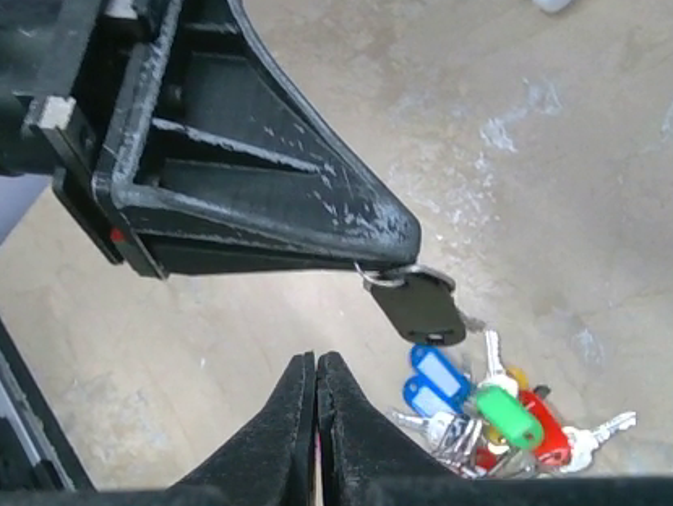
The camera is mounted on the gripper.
Q: For this image, determine the depth of the spot at pixel (295,133). Report lengths in inches.
A: approximately 7.3 inches
Q: Depth to the spot at pixel (435,276), please. Report lengths in inches.
A: approximately 7.1 inches
Q: what is distance between the spot at pixel (391,352) and the spot at pixel (435,276)
Report lengths in inches.
A: approximately 10.5 inches
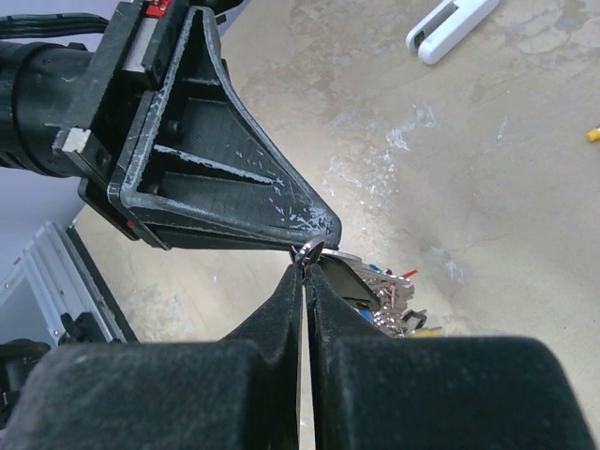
Q: For this image, determine the depth of the spot at pixel (89,121). Report lengths in inches.
A: approximately 4.7 inches
Q: Depth to the spot at pixel (203,232), please. Report lengths in inches.
A: approximately 6.1 inches
Q: what is distance between the spot at pixel (480,333) and the spot at pixel (89,121)
Report lengths in inches.
A: approximately 13.7 inches
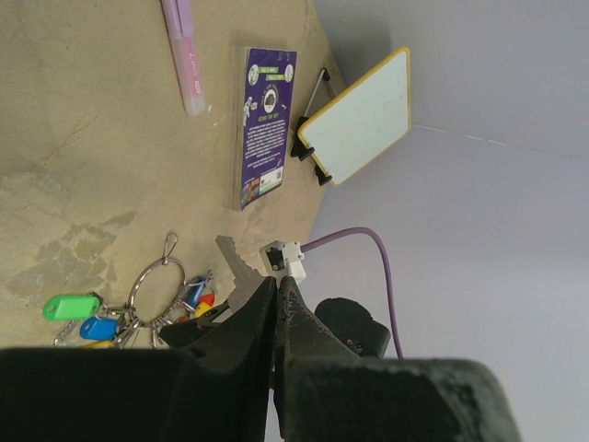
Q: For this image, determine the depth of the spot at pixel (181,174). Report lengths in inches.
A: approximately 15.2 inches
Q: Depth to the spot at pixel (347,90), please. Report lengths in inches.
A: approximately 21.3 inches
Q: what is distance between the spot at pixel (220,261) and the spot at pixel (132,206)
Report lengths in inches.
A: approximately 7.8 inches
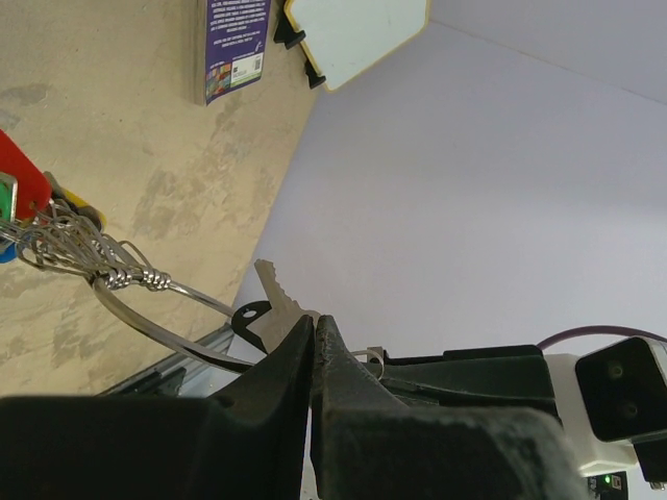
Q: For this image, determine the depth of the spot at pixel (517,394). Report lengths in inches.
A: approximately 7.4 inches
Q: Depth to the spot at pixel (357,38), please. Report lengths in inches.
A: approximately 24.4 inches
Q: what is distance between the spot at pixel (7,102) and the spot at pixel (517,394)
Report lengths in inches.
A: approximately 13.5 inches
